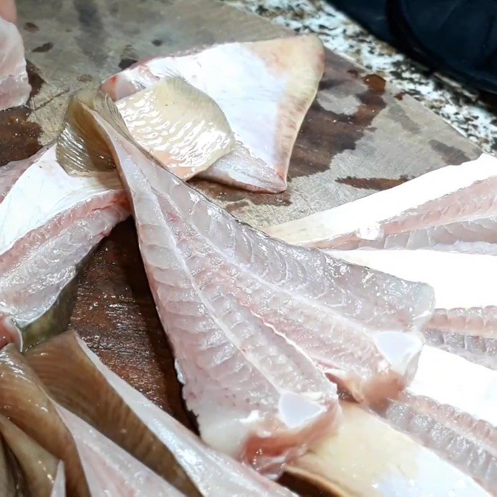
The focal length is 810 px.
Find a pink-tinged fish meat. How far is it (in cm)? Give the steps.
Position in the image: (264, 319)
Edges: (93, 115), (371, 398)
Span in pixels = √((371 − 93)² + (398 − 115)²) = 397 px
Real span ≈ 21.2 cm
Distance from the camera = focal length × real span ÷ span in pixels = 810 × 21.2 ÷ 397 = 43.3 cm
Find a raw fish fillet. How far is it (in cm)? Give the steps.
Position in the image: (221, 328)
Edges: (109, 101), (289, 458)
Span in pixels = √((289 − 109)² + (458 − 101)²) = 400 px
Real span ≈ 20.8 cm
Distance from the camera = focal length × real span ÷ span in pixels = 810 × 20.8 ÷ 400 = 42.1 cm
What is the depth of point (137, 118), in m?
0.53
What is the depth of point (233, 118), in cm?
56.0
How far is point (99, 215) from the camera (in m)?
0.48
